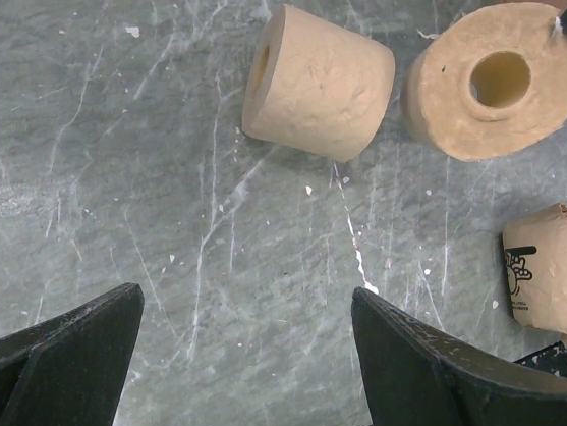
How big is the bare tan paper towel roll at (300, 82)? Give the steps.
Actual size ≈ 13.5 cm
Edge pixels: (253, 64), (384, 114)
Apparent size = √((384 - 253)² + (114 - 64)²) = 140 px
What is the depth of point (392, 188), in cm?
45.4
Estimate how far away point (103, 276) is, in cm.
34.2
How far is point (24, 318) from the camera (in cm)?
31.9
